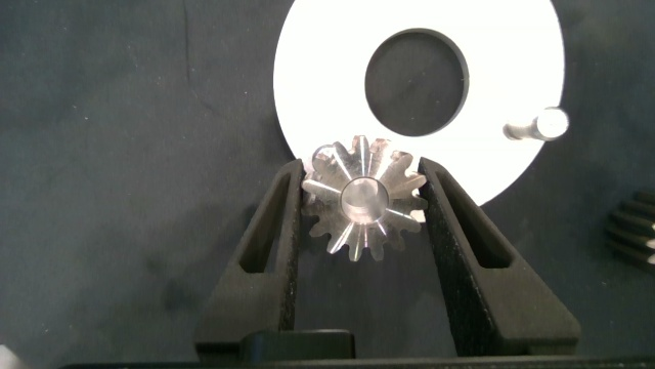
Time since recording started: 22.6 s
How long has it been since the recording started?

22.6 seconds

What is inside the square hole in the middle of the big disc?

The hole is round, not square, and only the dark surface shows through it.

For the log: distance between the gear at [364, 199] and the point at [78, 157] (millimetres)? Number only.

162

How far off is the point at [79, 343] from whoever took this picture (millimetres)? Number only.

197

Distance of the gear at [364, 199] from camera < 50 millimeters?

no

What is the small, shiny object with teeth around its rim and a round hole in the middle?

It is a gear.

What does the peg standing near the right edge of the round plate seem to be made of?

It seems to be made of shiny metal.

